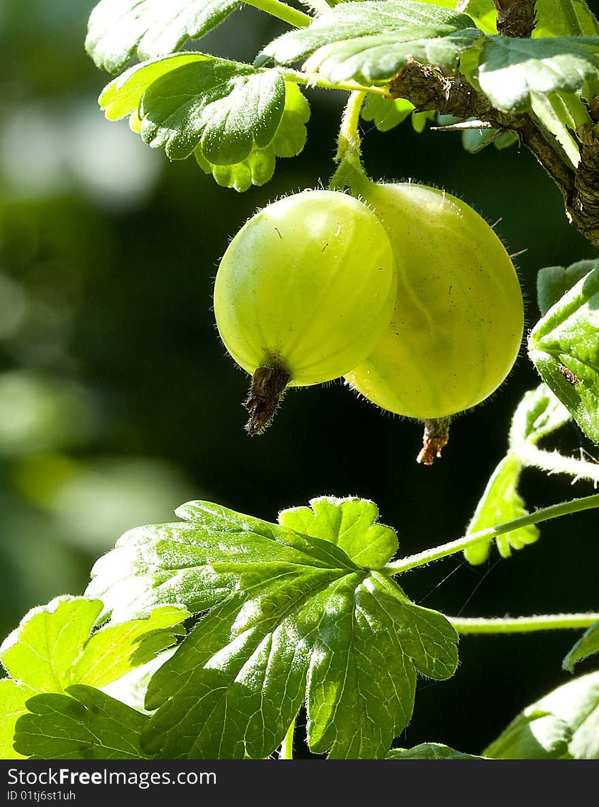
Q1. will need to grip the gooseberry at (303, 294), how wide is it
[cm] Leave out the unit.
A1. 1.7

Q2. So how far is the thin green stem at (325, 84) from the berry stem at (350, 147)? [cm] Leave out the unit.
A2. 1.7

Q3. I'd like the distance from the camera to the gooseberry at (303, 294). [cm] Leave out the unit.
A3. 14.1

Q4. What's the end-to-end length of the gooseberry at (303, 294)? [cm] Leave out the unit.
A4. 2.4

